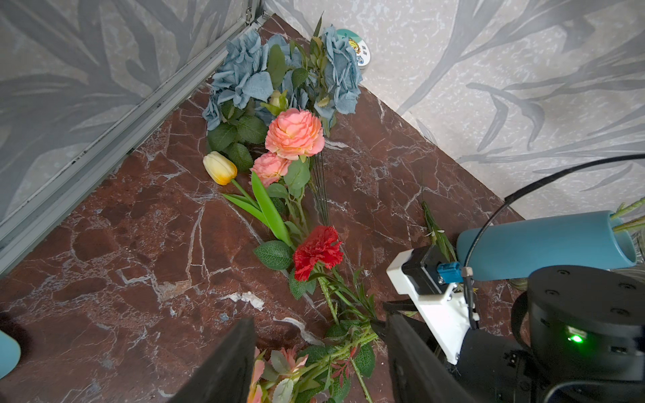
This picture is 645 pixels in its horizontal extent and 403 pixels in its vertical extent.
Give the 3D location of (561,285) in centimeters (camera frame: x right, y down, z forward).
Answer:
(16.3, 5.4, 15.2)

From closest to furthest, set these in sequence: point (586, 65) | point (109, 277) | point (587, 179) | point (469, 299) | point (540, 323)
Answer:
1. point (540, 323)
2. point (469, 299)
3. point (109, 277)
4. point (586, 65)
5. point (587, 179)

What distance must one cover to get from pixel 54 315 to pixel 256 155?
10.66 inches

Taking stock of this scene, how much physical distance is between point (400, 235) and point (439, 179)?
0.636 ft

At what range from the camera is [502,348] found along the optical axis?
191 millimetres

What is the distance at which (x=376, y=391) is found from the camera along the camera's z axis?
331 mm

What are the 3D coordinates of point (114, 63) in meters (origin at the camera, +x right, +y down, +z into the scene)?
(-0.262, -0.162, 0.286)

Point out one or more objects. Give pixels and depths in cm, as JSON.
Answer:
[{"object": "yellow tulip", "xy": [220, 167], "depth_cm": 30.0}]

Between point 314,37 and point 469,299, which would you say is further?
point 314,37

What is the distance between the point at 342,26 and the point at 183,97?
0.337 m

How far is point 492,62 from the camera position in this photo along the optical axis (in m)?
0.419

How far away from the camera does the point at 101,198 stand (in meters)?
0.263

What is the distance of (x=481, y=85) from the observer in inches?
17.86

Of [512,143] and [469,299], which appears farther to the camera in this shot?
[512,143]

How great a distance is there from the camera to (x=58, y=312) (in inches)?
8.77

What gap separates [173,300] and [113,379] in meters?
0.079

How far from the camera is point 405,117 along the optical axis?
0.562 metres

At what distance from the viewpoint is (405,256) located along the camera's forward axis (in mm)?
217
